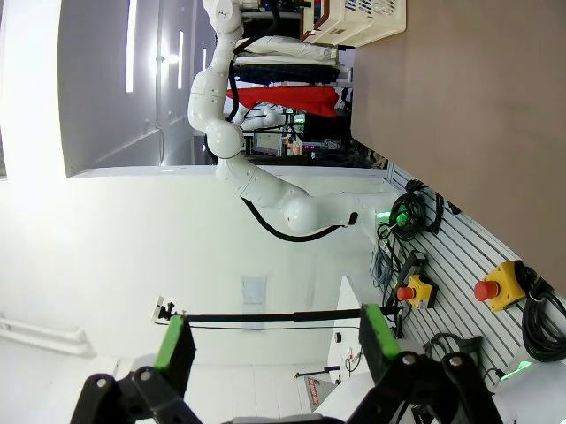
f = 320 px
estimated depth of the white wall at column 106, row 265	6.6 feet
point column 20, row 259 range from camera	6.3 feet
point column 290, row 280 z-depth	7.0 feet
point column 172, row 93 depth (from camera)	13.8 feet
